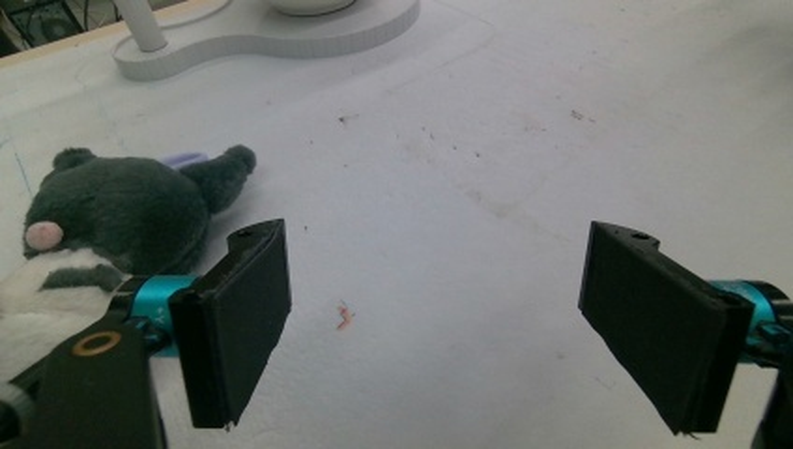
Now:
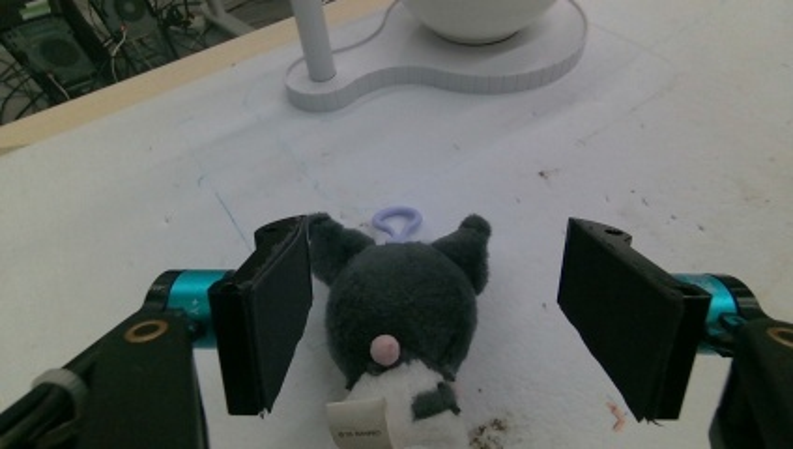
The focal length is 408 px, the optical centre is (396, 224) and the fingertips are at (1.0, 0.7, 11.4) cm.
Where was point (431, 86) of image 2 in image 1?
[263, 55]
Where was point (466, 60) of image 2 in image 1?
[299, 28]
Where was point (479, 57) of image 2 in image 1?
[312, 24]
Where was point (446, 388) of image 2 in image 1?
[108, 271]
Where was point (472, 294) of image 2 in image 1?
[199, 204]
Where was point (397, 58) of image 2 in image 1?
[230, 30]
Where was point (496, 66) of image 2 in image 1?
[323, 31]
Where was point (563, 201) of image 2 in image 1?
[355, 140]
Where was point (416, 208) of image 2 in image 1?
[204, 152]
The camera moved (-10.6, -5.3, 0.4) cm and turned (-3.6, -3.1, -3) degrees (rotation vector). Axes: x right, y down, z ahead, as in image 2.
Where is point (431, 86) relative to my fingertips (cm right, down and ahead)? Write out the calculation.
Match in image 1: (263, 55)
Lens distortion: small
With the camera's turn undone = (263, 55) rotated by (3.6, 3.1, 3) degrees = (293, 21)
Disparity in x = 293 - 431 = -138 px
Pixels from centre = 293 - 396 = -103 px
Depth = (focal length · move right - pixels from centre · move ahead) / disparity = (408 · (-10.6) - (-103) · 0.4) / (-138) = (-4324.8 - (-41.2)) / (-138) = -4283.6 / (-138) = 31.0 cm
Right of the camera = (x - centre x) · depth / focal length = (431 - 396) · 31.0 / 408 = 2.7 cm
Down from the camera = (y - centre y) · depth / focal length = (86 - 224) · 31.0 / 408 = -10.5 cm
Offset = (right, down, depth) - fingertips = (2.7, -10.5, 31.0) - (1.0, 0.7, 11.4) = (1.7, -11.2, 19.6) cm
Between the fingers? no
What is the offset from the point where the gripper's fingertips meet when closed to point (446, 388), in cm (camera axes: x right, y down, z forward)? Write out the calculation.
Match in image 1: (108, 271)
Lens distortion: small
With the camera's turn undone = (108, 271) rotated by (3.6, 3.1, 3) degrees = (140, 230)
Disparity in x = 140 - 446 = -306 px
Pixels from centre = 140 - 396 = -256 px
Depth = (focal length · move right - pixels from centre · move ahead) / disparity = (408 · (-10.6) - (-256) · 0.4) / (-306) = (-4324.8 - (-102.4)) / (-306) = -4222.4 / (-306) = 13.8 cm
Right of the camera = (x - centre x) · depth / focal length = (446 - 396) · 13.8 / 408 = 1.7 cm
Down from the camera = (y - centre y) · depth / focal length = (388 - 224) · 13.8 / 408 = 5.5 cm
Offset = (right, down, depth) - fingertips = (1.7, 5.5, 13.8) - (1.0, 0.7, 11.4) = (0.7, 4.8, 2.4) cm
Between the fingers? no
